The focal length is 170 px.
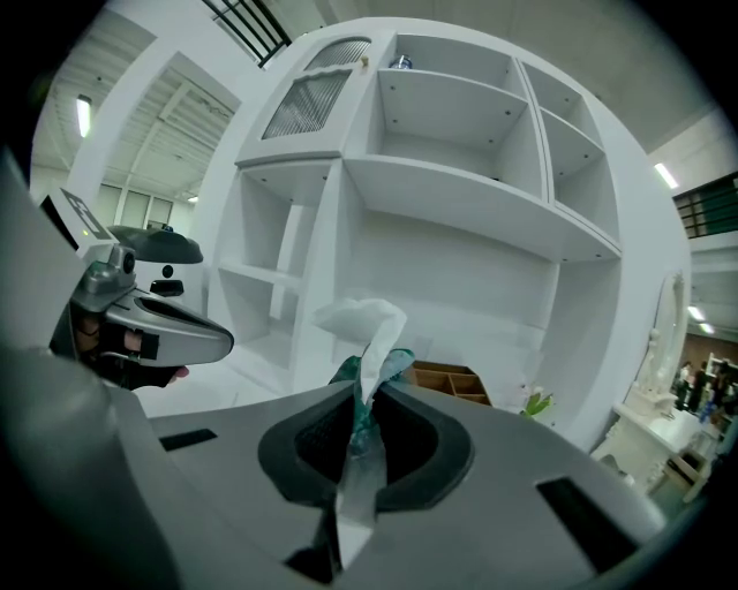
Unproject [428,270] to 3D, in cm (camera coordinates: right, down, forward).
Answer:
(17.9, -7.5, 52.3)

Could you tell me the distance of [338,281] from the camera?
0.424 metres

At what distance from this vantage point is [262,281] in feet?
1.660

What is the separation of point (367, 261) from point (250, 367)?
1.501ft

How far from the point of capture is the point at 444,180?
0.892 ft

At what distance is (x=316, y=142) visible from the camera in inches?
10.55

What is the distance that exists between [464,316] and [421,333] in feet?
0.479

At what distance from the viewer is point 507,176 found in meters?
0.345

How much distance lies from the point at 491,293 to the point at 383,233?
39.6 cm

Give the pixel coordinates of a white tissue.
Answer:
(363, 320)

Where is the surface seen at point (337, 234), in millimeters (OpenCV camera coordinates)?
(-71, -127, 355)

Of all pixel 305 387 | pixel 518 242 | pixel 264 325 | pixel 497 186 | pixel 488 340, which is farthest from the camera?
pixel 264 325

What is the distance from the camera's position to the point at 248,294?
0.461 m

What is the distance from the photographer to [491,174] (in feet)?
1.410

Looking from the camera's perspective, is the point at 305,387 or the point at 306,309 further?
the point at 305,387

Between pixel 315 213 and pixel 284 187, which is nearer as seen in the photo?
pixel 284 187

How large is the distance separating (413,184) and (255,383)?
0.556 meters

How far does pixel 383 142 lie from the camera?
18.85 inches

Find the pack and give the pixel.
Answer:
(371, 370)
